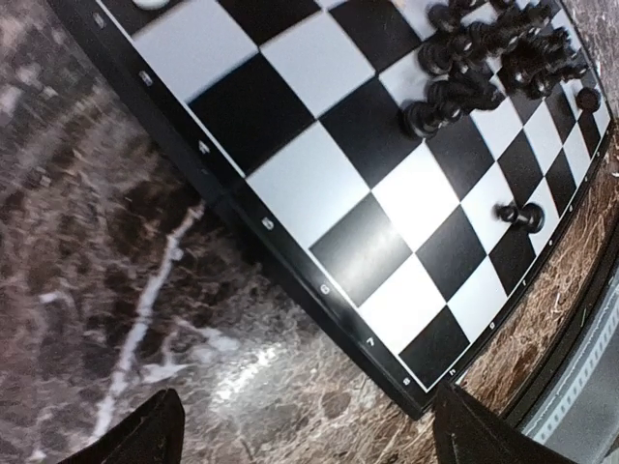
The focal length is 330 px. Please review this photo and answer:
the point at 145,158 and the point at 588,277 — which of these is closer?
the point at 145,158

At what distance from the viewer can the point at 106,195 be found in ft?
0.36

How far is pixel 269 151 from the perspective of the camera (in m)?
0.11

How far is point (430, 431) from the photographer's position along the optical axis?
16.8cm

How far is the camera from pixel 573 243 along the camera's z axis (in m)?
0.19

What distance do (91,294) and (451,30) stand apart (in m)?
0.19

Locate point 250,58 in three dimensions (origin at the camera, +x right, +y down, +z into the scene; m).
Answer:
(-0.017, -0.059, 0.102)

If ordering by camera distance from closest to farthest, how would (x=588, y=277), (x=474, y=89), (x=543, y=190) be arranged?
(x=474, y=89) → (x=543, y=190) → (x=588, y=277)

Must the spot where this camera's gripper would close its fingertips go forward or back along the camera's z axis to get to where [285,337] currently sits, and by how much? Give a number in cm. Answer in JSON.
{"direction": "forward", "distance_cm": 4.2}

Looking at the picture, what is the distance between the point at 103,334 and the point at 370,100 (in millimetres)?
139

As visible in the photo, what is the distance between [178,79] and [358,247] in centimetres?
8.6

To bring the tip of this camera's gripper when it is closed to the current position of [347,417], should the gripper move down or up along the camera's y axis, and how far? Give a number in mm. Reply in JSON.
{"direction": "down", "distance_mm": 38}

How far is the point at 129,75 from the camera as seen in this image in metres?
0.09

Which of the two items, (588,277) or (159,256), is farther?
(588,277)

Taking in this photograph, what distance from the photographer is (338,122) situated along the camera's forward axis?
0.11 meters

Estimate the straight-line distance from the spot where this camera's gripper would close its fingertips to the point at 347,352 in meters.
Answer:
0.04

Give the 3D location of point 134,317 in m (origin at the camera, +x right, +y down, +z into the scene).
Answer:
(-0.065, 0.033, 0.116)

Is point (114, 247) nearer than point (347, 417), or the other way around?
point (114, 247)

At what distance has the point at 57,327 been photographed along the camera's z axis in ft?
0.35

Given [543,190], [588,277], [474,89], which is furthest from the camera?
[588,277]

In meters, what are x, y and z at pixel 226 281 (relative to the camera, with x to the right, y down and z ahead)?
(-0.029, 0.019, 0.125)

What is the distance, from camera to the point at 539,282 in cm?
18.0

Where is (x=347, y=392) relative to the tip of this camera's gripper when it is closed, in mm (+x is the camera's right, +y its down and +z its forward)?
(20, 23, 54)

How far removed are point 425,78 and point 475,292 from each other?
98mm

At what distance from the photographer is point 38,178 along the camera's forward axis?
9.9 cm

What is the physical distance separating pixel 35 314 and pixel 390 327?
148 mm

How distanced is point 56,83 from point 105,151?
0.125ft
